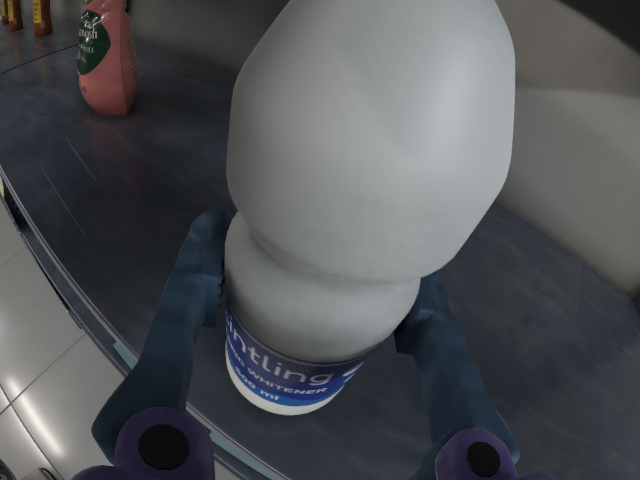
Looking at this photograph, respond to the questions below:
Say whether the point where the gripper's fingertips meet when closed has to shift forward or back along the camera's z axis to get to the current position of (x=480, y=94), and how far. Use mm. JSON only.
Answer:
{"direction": "back", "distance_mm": 90}

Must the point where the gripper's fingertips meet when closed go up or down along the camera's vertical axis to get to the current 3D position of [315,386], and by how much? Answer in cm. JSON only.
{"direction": "down", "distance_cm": 4.7}

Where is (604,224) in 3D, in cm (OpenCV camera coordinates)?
(38.6, -2.1, 33.4)

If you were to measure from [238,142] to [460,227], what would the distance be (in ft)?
0.15

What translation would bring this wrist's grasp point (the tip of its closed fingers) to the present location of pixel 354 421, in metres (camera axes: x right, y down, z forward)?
(0.023, 0.101, 0.044)

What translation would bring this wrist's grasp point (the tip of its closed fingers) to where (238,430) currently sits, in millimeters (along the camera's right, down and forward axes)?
(-43, 99, 27)

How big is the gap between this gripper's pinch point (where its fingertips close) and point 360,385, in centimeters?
10.9

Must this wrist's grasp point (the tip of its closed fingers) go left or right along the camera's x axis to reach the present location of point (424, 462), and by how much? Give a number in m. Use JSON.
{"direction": "right", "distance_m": 0.028}

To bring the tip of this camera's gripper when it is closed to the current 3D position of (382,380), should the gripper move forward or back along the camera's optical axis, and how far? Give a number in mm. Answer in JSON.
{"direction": "forward", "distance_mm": 67}

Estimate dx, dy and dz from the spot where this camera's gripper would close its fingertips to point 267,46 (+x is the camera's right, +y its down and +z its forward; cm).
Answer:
(-0.7, -4.4, -8.2)

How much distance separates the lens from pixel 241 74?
60 mm

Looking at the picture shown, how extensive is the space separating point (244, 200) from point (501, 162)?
0.170ft

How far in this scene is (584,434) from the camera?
0.19 metres

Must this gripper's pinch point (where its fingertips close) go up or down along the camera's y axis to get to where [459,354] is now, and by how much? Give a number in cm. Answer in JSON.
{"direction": "down", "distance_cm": 2.6}

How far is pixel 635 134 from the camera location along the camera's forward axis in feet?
0.84

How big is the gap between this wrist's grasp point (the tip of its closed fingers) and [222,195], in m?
0.18

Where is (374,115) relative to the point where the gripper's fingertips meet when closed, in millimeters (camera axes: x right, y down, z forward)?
(11, -27, -90)

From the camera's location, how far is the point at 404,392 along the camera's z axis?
199mm

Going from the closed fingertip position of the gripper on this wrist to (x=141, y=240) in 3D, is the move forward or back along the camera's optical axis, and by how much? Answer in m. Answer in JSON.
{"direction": "forward", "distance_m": 0.099}

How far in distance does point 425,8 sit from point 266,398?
0.487ft
